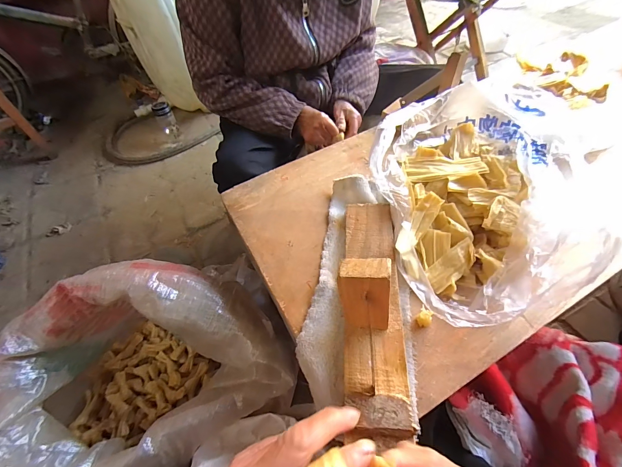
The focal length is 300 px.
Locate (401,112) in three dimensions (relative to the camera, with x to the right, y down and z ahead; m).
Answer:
(0.102, -0.136, 0.343)

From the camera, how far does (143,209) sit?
1123 mm

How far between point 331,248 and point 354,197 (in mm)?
90

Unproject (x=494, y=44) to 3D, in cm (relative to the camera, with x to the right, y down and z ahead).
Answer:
(97.2, -100.5, 163.4)

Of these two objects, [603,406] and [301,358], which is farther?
[603,406]

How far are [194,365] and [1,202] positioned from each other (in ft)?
3.785

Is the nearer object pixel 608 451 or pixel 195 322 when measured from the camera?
pixel 195 322

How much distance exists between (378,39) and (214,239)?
5.461ft

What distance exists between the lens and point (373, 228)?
392 millimetres

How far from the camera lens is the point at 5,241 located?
1.050 m

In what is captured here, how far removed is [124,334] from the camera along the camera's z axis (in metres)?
0.629

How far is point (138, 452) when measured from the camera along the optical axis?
0.357 m

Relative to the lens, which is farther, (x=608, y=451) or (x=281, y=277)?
(x=608, y=451)

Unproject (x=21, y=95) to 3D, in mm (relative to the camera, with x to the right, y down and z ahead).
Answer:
(-1465, -698, 1505)

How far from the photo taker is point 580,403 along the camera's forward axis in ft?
1.741

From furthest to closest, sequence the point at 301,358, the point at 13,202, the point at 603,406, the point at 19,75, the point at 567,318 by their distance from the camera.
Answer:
1. the point at 19,75
2. the point at 13,202
3. the point at 567,318
4. the point at 603,406
5. the point at 301,358

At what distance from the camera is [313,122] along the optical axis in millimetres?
652

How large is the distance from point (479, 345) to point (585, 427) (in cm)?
38.7

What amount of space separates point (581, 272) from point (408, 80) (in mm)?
649

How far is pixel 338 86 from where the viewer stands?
28.71 inches

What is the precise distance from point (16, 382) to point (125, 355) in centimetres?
21.2

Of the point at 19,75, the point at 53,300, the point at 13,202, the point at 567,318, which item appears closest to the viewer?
the point at 53,300

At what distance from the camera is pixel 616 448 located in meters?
0.472
